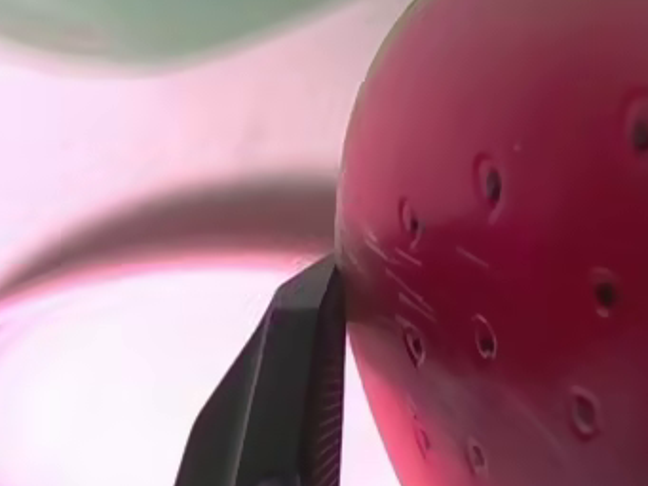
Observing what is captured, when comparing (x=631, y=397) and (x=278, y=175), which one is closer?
(x=631, y=397)

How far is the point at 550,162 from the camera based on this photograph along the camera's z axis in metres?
0.07

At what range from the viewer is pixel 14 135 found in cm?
16.8

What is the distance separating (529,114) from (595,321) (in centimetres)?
2.3

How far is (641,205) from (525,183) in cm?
1.4

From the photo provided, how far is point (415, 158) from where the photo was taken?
97 millimetres

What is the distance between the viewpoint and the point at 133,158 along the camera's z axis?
174 millimetres

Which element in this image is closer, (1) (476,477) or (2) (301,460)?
(2) (301,460)

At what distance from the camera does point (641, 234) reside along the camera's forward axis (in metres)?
0.07

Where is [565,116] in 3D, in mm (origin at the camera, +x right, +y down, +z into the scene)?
(24, -13, 71)

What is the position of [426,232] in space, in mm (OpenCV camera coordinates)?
(14, -1, 98)

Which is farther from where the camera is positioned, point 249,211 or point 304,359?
point 249,211

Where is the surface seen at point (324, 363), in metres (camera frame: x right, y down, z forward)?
(0.000, 0.016, 0.100)

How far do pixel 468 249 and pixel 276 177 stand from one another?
95 mm

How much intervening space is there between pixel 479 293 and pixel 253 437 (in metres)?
0.03

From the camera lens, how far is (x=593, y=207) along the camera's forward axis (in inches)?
2.81

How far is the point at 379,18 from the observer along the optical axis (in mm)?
156

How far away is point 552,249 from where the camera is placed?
7.8 centimetres

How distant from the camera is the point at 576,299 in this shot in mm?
77

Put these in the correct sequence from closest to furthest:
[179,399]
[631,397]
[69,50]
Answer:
[631,397] < [69,50] < [179,399]

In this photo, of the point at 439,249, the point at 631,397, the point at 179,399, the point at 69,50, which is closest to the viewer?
the point at 631,397

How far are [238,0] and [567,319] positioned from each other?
10.2 cm
